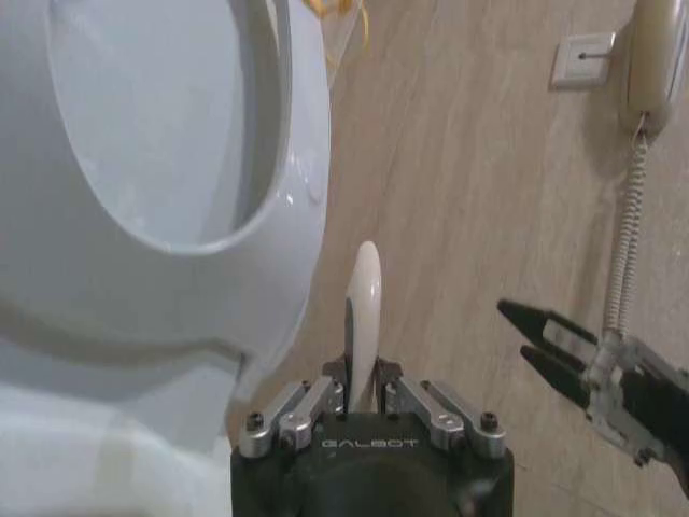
1. Which has more distance from the camera: the spot at pixel (662, 341) or the toilet brush @ (363, 312)?
The spot at pixel (662, 341).
2. Depth check: is the spot at pixel (85, 25) in front of the spot at pixel (463, 91) from the camera's point of view? Yes or no?
Yes.
3. the camera and the spot at pixel (122, 247) more than 200 mm apart? Yes or no?
Yes.
4. Checking: how far is the spot at pixel (116, 84) from my camera right now? Report lengths in millimeters.
295 mm.
5. What is the depth value of the spot at pixel (479, 204)? Report lengths in millimeters.
655 mm.
6. The spot at pixel (457, 311) is how far from the camera? Report lengths in millimeters.
607 mm.
7. What's the 3D distance the toilet brush @ (363, 312) to the spot at pixel (116, 84)? Report lengths in millimeters.
271 mm.
8. how far away is the spot at pixel (479, 204) from the spot at pixel (662, 341)
Report lengths in millimeters.
307 mm.
